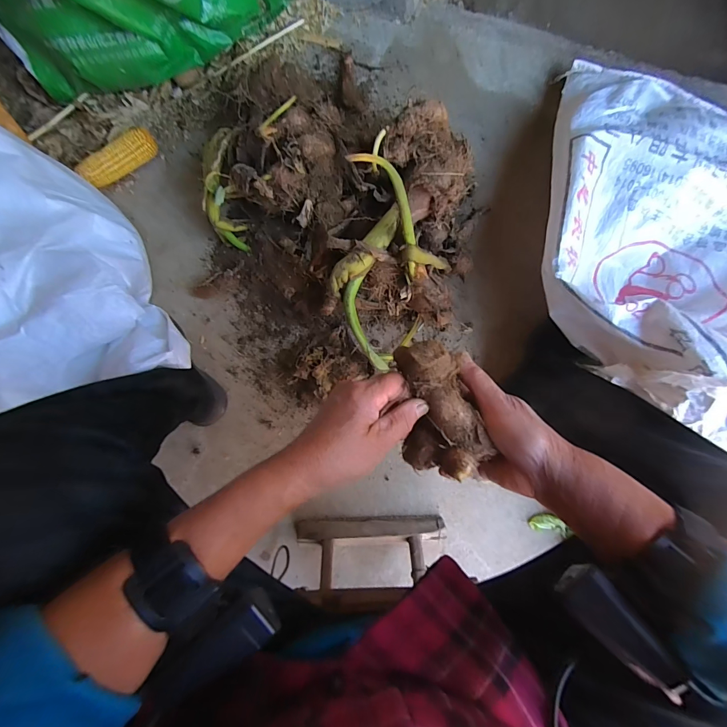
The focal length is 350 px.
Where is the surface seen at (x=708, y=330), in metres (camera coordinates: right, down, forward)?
(0.412, -0.039, 0.414)

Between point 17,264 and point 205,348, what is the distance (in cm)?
26.8

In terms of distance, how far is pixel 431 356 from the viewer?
0.262 meters

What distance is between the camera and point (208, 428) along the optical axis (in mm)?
649

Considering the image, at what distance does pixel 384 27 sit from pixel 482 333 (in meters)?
0.615

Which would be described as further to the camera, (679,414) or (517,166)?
(517,166)

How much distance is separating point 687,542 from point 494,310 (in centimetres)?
49.1

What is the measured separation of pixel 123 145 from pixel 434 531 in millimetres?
865

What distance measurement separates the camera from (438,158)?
51.3cm

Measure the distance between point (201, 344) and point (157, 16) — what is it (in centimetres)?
51.7

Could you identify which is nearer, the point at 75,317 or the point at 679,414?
the point at 679,414

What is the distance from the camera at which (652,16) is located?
2.889ft

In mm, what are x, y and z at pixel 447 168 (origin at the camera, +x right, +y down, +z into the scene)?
(125, -289, 519)

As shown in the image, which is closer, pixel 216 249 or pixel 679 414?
pixel 679 414

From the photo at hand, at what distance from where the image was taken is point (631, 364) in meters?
0.489

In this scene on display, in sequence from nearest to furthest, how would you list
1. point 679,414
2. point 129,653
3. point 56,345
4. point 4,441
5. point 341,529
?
point 129,653, point 4,441, point 679,414, point 56,345, point 341,529

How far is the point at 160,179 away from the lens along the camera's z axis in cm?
65.6

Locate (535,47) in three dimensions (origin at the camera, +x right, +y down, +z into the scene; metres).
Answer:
(0.338, -0.618, 0.685)

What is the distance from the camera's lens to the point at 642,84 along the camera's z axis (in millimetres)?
608

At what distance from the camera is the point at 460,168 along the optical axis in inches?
20.83

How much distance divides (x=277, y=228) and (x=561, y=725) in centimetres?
68.2

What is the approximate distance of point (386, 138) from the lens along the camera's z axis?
49.0 cm

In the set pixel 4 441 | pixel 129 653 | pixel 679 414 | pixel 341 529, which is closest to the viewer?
pixel 129 653
